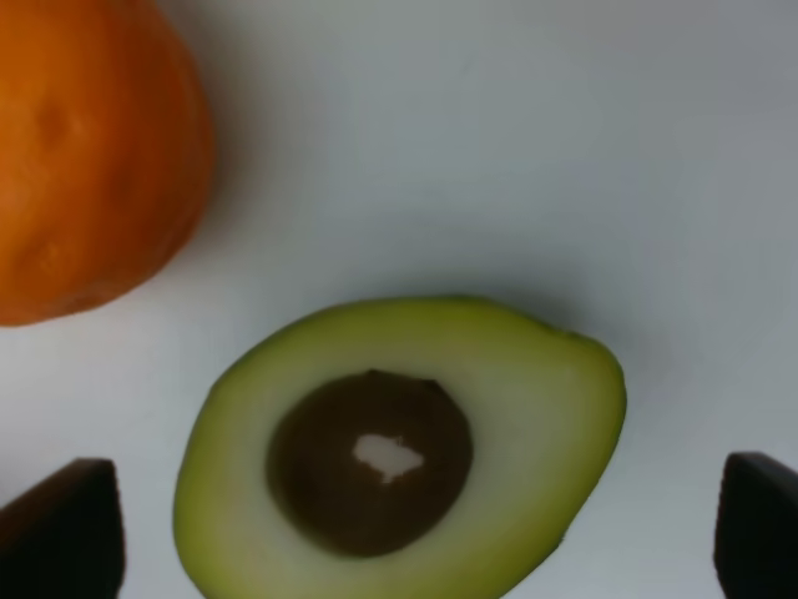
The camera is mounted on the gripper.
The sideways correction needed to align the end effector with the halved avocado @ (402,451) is 0.4 cm left.
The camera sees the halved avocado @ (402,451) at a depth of 14.0 cm.
